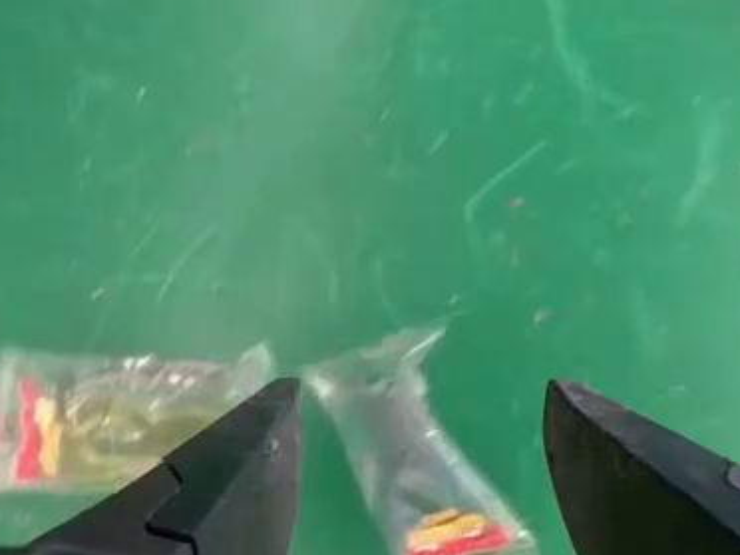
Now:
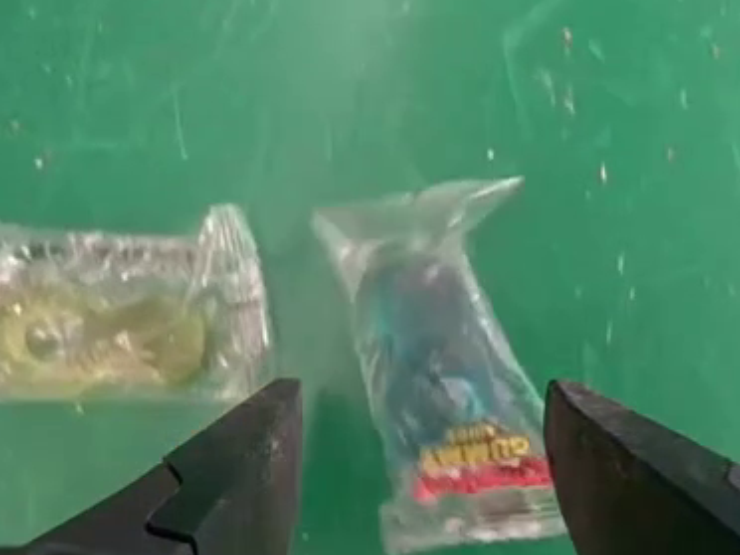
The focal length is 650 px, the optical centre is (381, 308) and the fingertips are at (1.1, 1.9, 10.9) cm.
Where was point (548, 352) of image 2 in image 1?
[492, 453]
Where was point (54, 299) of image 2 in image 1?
[117, 412]
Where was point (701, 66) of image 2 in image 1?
[613, 230]
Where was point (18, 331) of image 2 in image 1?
[87, 437]
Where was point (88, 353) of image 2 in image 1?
[143, 453]
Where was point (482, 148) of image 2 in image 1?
[449, 294]
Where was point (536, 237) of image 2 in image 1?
[483, 366]
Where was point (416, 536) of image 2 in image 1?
out of view
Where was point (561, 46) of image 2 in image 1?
[509, 212]
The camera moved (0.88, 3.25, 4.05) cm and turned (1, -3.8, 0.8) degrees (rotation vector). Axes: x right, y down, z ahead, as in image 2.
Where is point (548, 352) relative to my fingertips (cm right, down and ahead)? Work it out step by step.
Same point in image 1: (492, 453)
Lens distortion: small
Corrected for the turn = (492, 453) rotated by (-1, 3.8, -0.8) degrees = (540, 465)
Disparity in y = 465 - 352 = 113 px
Pixels from centre = 465 - 308 = 157 px
Depth = (focal length × move down - pixels from centre × move ahead) / disparity = (650 × 3.25 - 157 × 4.05) / 113 = (2112.5 - 635.85) / 113 = 1476.65 / 113 = 13.1 cm
Right of the camera = (x - centre x) × depth / focal length = (548 - 381) × 13.1 / 650 = 3.4 cm
Down from the camera = (y - centre y) × depth / focal length = (352 - 308) × 13.1 / 650 = 0.9 cm
Offset = (right, down, depth) - fingertips = (3.4, 0.9, 13.1) - (1.1, 1.9, 10.9) = (2.3, -1.0, 2.2) cm
Would the fingertips close on that exact spot? no
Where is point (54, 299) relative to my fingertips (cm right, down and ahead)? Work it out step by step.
Same point in image 1: (117, 412)
Lens distortion: small
Corrected for the turn = (117, 412) rotated by (-1, 3.8, -0.8) degrees = (167, 424)
Disparity in y = 424 - 299 = 125 px
Pixels from centre = 424 - 308 = 116 px
Depth = (focal length × move down - pixels from centre × move ahead) / disparity = (650 × 3.25 - 116 × 4.05) / 125 = (2112.5 - 469.8) / 125 = 1642.7 / 125 = 13.1 cm
Right of the camera = (x - centre x) × depth / focal length = (54 - 381) × 13.1 / 650 = -6.6 cm
Down from the camera = (y - centre y) × depth / focal length = (299 - 308) × 13.1 / 650 = -0.2 cm
Offset = (right, down, depth) - fingertips = (-6.6, -0.2, 13.1) - (1.1, 1.9, 10.9) = (-7.7, -2.1, 2.2) cm
Would the fingertips close on that exact spot? no
